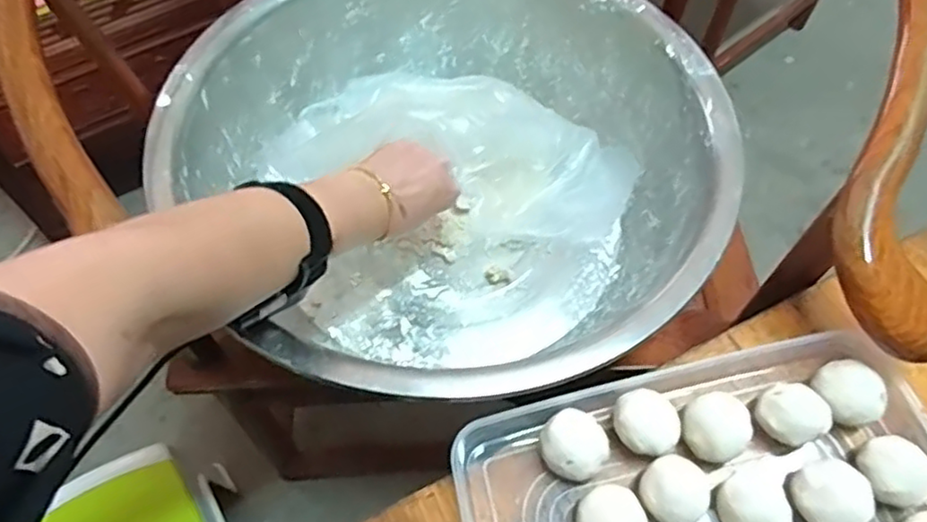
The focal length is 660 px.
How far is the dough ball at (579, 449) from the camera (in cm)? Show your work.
Endpoints: (574, 408), (574, 481)
Physical span ≈ 5.1 cm
Apparent span = 481 - 408 = 73 px
Distance = focal length * physical span / apparent span = 660 * 5.1 / 73 = 46.1 cm
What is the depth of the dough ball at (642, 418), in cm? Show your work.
Endpoints: (612, 422), (680, 422)
Physical span ≈ 4.7 cm
Apparent span = 680 - 612 = 68 px
Distance = focal length * physical span / apparent span = 660 * 4.7 / 68 = 45.6 cm
